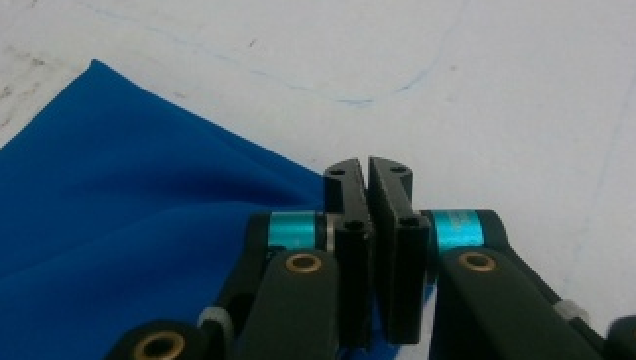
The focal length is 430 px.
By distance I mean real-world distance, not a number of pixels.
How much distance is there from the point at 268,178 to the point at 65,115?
98 millimetres

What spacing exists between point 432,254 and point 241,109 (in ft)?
0.374

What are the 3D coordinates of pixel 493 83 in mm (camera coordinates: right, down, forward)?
(69, -38, 168)

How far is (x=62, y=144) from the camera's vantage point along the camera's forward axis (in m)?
0.172

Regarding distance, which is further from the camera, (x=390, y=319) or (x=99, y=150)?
(x=99, y=150)

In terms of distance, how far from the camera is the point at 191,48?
19.4 cm

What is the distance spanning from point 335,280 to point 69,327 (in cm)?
9.1

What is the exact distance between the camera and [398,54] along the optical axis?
18.0 centimetres

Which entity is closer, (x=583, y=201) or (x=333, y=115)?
(x=583, y=201)

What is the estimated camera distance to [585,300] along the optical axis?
12.6 cm

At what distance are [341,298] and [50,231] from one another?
123 mm

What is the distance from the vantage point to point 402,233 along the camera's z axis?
8.0cm

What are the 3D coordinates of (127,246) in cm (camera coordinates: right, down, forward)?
(-5.8, 2.1, 13.0)

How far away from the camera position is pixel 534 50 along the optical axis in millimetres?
174

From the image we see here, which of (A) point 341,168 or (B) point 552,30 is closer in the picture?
(A) point 341,168

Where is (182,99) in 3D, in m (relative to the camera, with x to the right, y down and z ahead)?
(-0.057, -0.033, 0.180)

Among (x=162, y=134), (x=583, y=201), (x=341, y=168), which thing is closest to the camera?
(x=341, y=168)

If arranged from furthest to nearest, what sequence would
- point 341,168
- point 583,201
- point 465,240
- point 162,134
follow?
point 162,134
point 583,201
point 341,168
point 465,240

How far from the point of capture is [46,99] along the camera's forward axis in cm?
18.8

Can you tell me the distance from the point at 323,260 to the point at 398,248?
0.66 inches

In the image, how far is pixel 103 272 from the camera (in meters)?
0.125

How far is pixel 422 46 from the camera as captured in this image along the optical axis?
181 millimetres

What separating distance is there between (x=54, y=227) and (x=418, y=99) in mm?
144
